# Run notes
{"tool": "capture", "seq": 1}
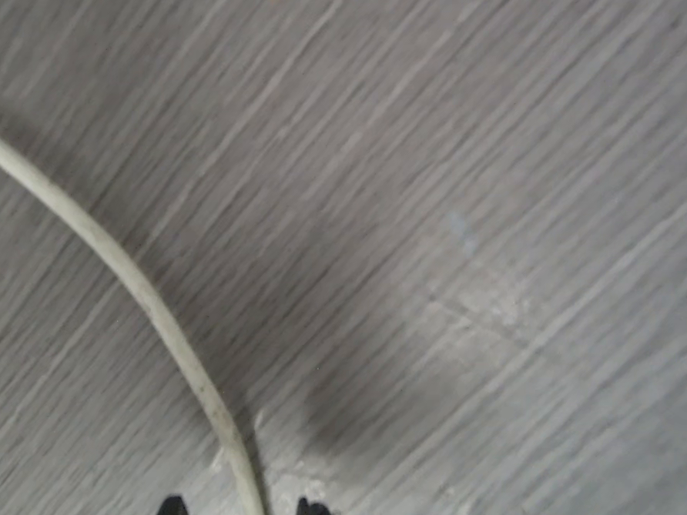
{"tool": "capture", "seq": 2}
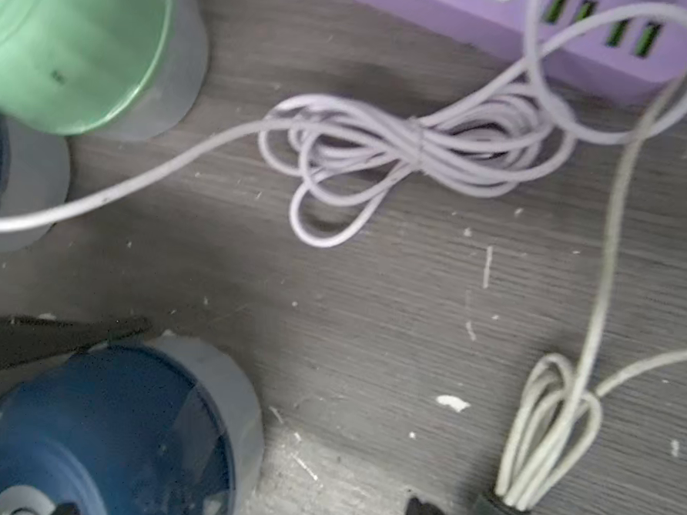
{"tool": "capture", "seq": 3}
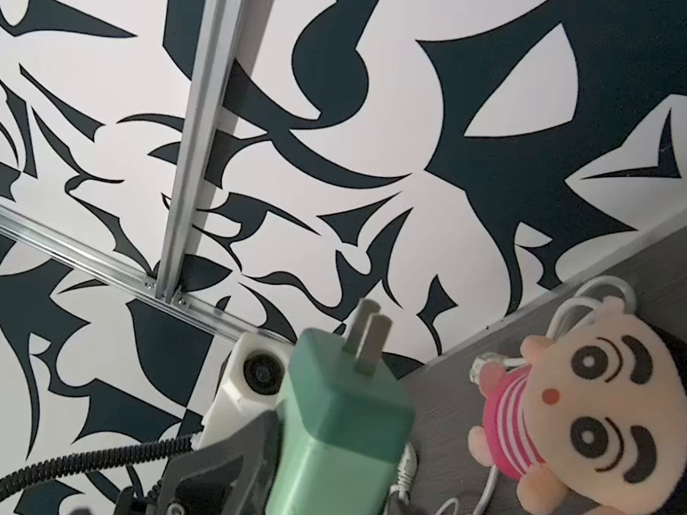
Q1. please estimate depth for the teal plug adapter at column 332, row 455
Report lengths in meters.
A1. 0.128 m

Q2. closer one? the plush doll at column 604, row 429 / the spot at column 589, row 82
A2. the plush doll at column 604, row 429

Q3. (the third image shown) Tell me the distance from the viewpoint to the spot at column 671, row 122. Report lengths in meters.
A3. 0.437 m

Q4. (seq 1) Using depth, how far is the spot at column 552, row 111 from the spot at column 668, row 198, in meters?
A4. 0.024 m

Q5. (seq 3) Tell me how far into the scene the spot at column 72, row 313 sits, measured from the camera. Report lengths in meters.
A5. 0.794 m

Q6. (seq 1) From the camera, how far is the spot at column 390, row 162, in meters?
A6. 0.092 m

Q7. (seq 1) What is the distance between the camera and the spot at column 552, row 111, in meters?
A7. 0.092 m

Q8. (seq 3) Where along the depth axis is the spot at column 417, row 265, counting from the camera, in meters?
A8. 0.648 m

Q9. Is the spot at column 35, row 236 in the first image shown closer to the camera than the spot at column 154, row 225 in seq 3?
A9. yes

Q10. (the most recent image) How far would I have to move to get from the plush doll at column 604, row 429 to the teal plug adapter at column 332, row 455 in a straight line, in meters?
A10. 0.266 m

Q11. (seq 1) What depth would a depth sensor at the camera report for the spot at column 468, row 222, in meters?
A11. 0.096 m

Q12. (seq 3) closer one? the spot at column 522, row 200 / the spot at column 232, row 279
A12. the spot at column 522, row 200

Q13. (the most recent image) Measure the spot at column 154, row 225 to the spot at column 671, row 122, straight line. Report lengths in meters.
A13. 0.591 m

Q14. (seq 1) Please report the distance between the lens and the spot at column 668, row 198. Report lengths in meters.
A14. 0.097 m

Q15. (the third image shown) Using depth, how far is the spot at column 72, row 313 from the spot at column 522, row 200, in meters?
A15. 0.681 m

